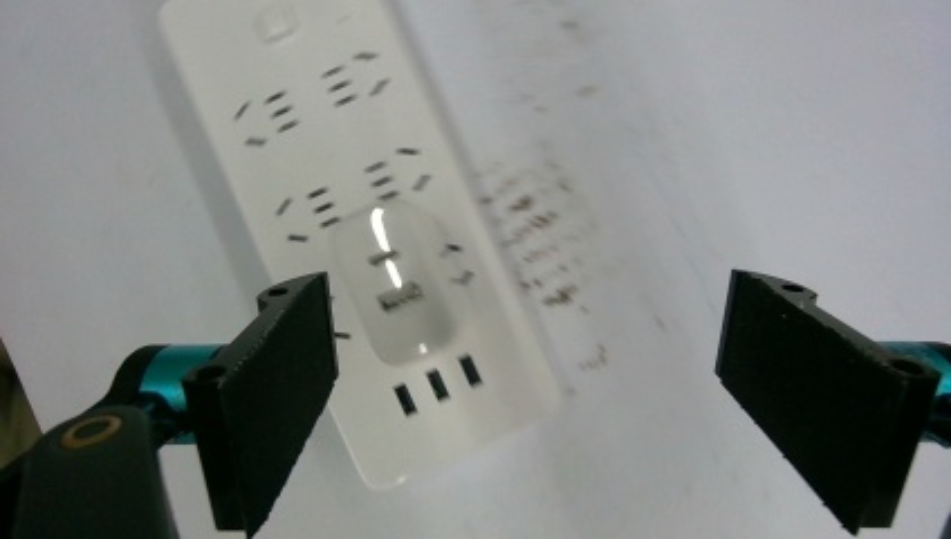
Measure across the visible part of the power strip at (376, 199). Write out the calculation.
True size ≈ 8.5 cm
Endpoints: (262, 252), (458, 163)
Apparent size = √((458 - 262)² + (252 - 163)²) = 215 px
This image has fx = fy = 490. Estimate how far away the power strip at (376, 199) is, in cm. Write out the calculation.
Distance = focal length × true size / apparent size = 490 × 8.5 / 215 = 19.4 cm
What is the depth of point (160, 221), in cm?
22.0
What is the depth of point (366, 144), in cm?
19.4
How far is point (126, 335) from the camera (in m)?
0.219
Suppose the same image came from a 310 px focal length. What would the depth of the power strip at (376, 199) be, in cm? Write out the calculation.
Distance = focal length × true size / apparent size = 310 × 8.5 / 215 = 12.3 cm
